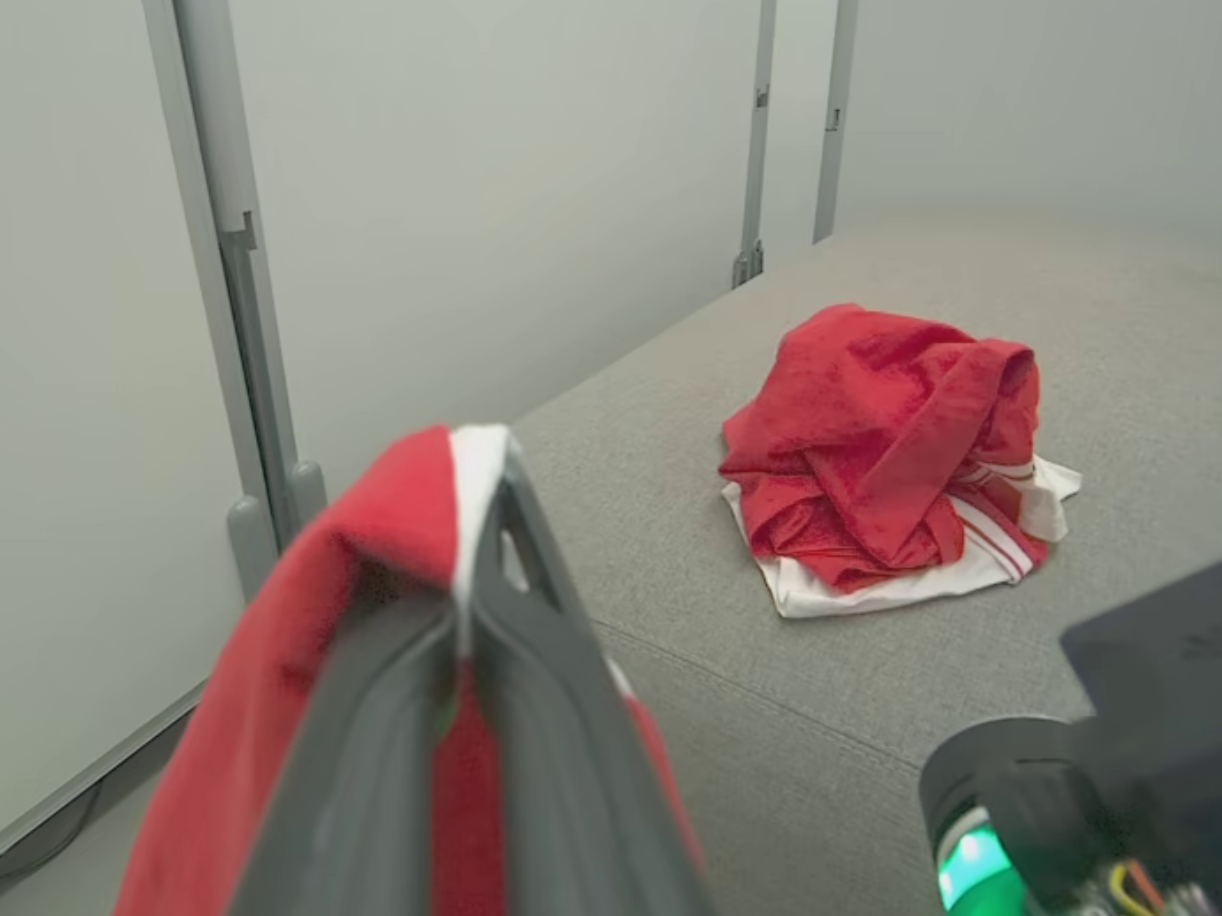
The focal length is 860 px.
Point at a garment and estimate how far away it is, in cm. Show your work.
Location: (897, 497)
Edges: (865, 310), (924, 596)
Size in the image = √((924 - 865)² + (596 - 310)²) = 292 px
Real size ≈ 15.8 cm
Distance = focal length · real size / size in the image = 860 · 15.8 / 292 = 46.5 cm
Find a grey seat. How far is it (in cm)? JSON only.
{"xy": [1180, 335], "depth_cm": 72.5}
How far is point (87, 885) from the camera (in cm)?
74.0
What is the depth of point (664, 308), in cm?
143.5
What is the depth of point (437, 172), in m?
0.931
